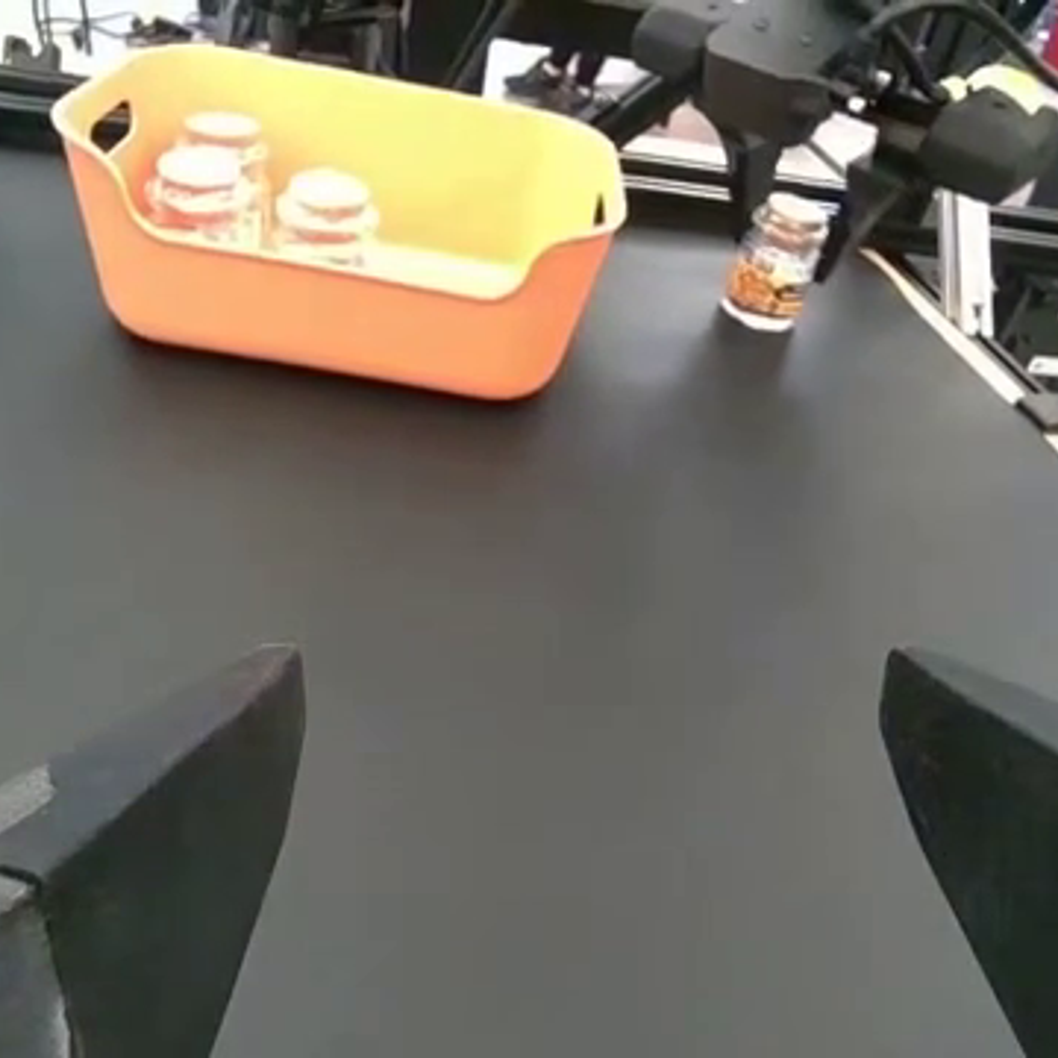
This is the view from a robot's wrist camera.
Operator: If the camera can't move and both are equally far away, which of the orange tray at pixel (492, 174) or the jar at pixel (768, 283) would need a more wide-angle setting to fill the picture? Answer in JSON.
Robot: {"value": "the orange tray"}
Operator: If the hand sits mid-frame, which side of it, right or left, has more room to spare because of the jar? Answer in JSON.
Robot: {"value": "left"}
Operator: Would it be a mistake to say the jar is bigger than the orange tray at pixel (492, 174)? Answer in JSON.
Robot: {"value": "yes"}
